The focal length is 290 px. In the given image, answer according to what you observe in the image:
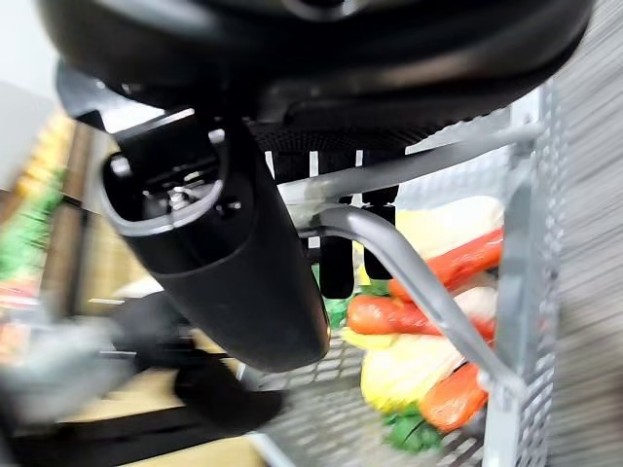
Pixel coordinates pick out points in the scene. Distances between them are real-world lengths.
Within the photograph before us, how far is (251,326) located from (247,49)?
0.056 meters

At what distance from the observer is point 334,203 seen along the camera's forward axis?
0.301 ft

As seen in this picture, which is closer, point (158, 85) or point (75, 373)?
point (158, 85)

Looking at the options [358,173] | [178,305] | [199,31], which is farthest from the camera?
[358,173]

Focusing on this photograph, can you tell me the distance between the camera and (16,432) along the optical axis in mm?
169

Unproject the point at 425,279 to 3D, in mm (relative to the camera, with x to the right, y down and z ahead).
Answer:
(39, 13, 100)

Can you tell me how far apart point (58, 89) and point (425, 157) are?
10.5 cm

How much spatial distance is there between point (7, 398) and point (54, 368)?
0.084ft

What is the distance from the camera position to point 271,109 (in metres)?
0.051

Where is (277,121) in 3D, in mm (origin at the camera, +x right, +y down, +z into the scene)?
(-6, -23, 55)

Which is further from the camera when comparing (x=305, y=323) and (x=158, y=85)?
(x=305, y=323)

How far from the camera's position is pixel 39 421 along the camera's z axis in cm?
17.7

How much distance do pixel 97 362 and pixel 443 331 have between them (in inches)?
8.42

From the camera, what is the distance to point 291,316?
7.5cm

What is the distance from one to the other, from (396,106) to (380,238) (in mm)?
46

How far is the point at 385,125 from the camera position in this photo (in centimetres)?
6.0

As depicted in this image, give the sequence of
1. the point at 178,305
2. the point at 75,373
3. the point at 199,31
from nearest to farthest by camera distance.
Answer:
the point at 199,31 < the point at 178,305 < the point at 75,373

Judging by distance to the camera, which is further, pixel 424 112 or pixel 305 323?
pixel 305 323

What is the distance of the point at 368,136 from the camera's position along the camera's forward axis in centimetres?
6.8

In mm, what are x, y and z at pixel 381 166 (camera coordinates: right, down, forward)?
(25, -27, 103)

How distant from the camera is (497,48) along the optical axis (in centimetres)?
4.4

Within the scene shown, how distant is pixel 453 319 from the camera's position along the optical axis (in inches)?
4.14

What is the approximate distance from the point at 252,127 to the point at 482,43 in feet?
0.135
